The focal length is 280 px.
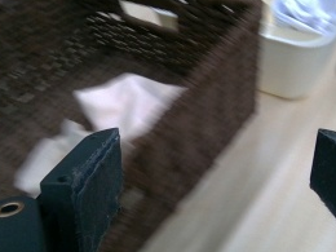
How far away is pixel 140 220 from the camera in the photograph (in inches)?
8.06

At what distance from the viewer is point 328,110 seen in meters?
0.273

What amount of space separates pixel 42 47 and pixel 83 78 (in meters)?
0.059

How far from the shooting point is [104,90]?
28.7 cm

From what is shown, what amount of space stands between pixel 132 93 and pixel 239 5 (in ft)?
0.412

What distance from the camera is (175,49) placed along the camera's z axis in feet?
1.002

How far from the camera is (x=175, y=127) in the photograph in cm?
17.4

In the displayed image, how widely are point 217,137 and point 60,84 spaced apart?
0.240m

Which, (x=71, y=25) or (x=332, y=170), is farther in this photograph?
(x=71, y=25)

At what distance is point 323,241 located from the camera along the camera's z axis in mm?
203

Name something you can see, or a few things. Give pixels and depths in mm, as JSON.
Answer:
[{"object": "pink cloth", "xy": [126, 102], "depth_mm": 272}]

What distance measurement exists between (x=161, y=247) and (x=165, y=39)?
0.673ft

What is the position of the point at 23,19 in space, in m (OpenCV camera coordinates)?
(-0.160, -0.119, 0.329)

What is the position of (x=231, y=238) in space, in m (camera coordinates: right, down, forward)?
(0.052, 0.090, 0.220)

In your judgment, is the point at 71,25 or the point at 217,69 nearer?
the point at 217,69

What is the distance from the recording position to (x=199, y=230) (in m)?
0.229

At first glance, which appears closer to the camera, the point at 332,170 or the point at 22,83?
the point at 332,170

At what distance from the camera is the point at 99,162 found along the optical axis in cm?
7.9
